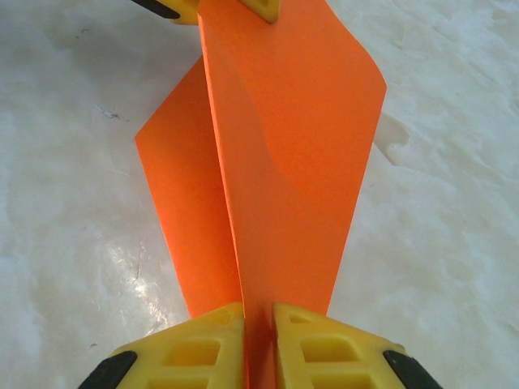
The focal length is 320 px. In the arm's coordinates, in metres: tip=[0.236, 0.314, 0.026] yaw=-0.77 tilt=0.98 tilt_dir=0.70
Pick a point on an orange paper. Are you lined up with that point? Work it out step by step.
Orange paper: at (292, 121)
Spot straight below the gripper: (261, 318)
Offset right in the image ≈ 0.010 m
Offset up in the image ≈ 0.070 m
Image right, in the arm's axes = (cos(yaw), sin(yaw)) = (cos(-0.77), sin(-0.77)) = (0.718, -0.696)
Image up, in the arm's axes = (-sin(yaw), cos(yaw)) = (0.696, 0.718)
Move = offset right * image right + offset up * image up = 0.010 * (0.718, -0.696) + 0.070 * (0.696, 0.718) = (0.056, 0.043) m
Goal = tip + move = (0.236, 0.314) + (0.056, 0.043) = (0.292, 0.357) m
Distance to move = sqrt(0.056^2 + 0.043^2) = 0.071 m
Lined up (within 0.02 m)? 0.071 >= 0.02, so no
